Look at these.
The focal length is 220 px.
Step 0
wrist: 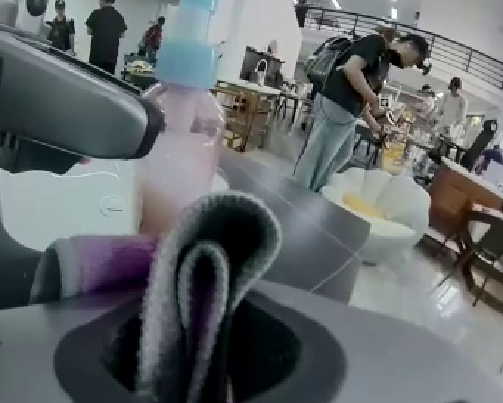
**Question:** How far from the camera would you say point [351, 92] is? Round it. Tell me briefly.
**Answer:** Looking through the camera, point [351, 92] is about 128cm away.

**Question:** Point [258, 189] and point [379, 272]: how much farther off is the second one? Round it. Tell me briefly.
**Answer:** Relative to point [258, 189], point [379, 272] is further back by 117cm.

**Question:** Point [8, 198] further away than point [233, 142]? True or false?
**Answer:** false

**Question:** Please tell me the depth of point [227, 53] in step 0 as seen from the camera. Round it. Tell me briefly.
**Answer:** The camera depth at point [227, 53] in step 0 is 272cm.

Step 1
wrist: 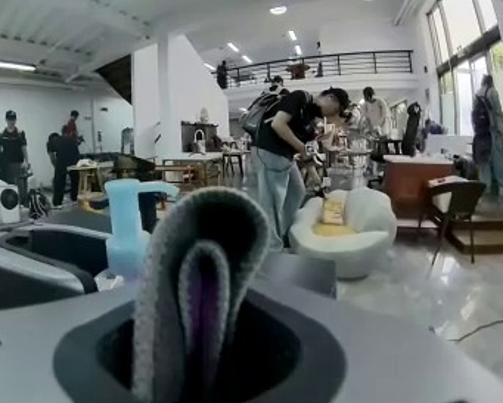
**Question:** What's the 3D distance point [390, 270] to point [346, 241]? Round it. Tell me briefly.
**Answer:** Measured in 3D, the distance from point [390, 270] to point [346, 241] is 53cm.

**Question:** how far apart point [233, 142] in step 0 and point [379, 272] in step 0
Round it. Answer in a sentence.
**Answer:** A straight line from point [233, 142] in step 0 to point [379, 272] in step 0 would be 199cm long.

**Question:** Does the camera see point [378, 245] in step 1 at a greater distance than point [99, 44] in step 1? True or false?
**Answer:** false

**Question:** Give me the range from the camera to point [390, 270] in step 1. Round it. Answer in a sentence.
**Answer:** From the look of it, point [390, 270] in step 1 is 167cm from the camera.

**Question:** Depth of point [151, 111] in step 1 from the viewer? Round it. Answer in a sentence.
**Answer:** Along the camera's viewing axis, point [151, 111] in step 1 is 359cm out.

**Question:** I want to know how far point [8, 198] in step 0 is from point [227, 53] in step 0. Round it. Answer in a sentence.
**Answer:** Point [8, 198] in step 0 and point [227, 53] in step 0 sit about 330cm from each other.

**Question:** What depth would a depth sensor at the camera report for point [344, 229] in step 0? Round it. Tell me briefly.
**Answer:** Point [344, 229] in step 0 is at a depth of 33cm.

